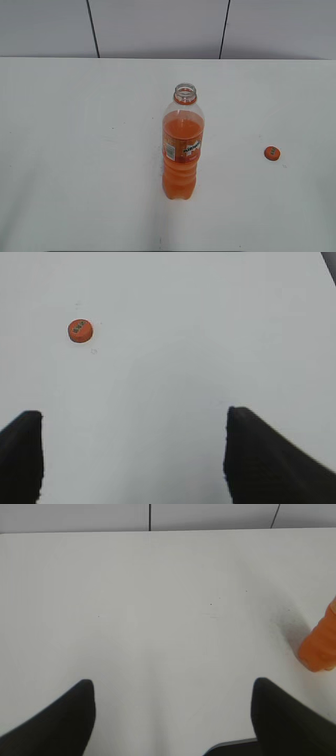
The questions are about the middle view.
What does the small cap at (x=80, y=330) measure across (cm)? Tell me briefly.
Answer: About 3cm across.
